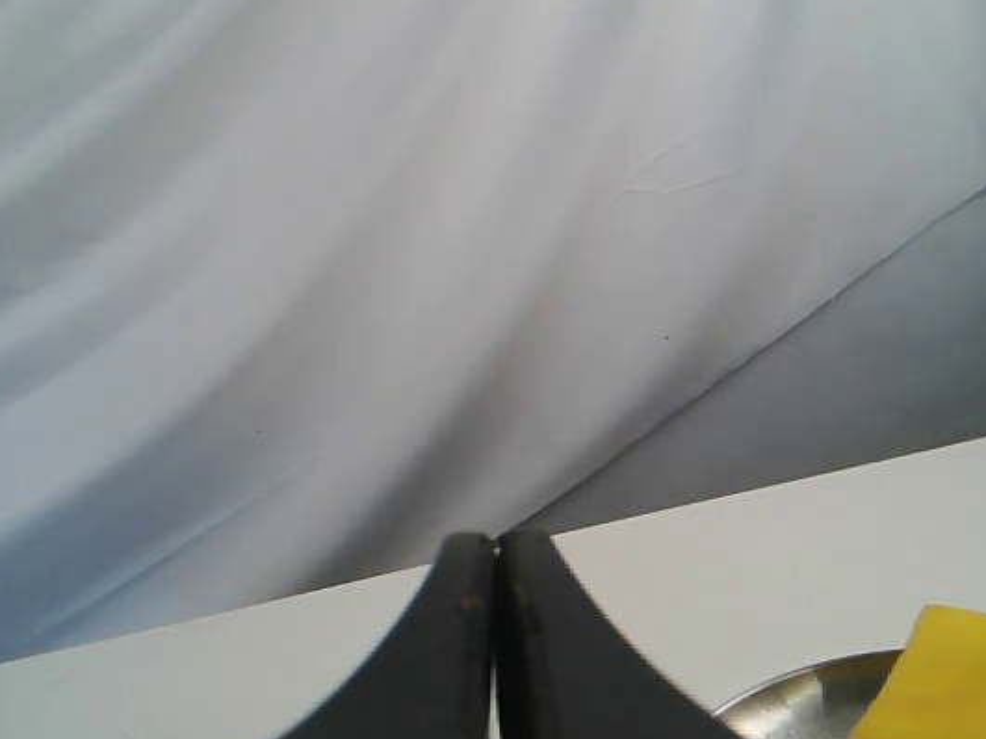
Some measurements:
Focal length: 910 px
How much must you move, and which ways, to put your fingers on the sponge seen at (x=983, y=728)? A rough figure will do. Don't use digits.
one hundred eight millimetres to the right, then sixty-nine millimetres down, then sixty-three millimetres forward
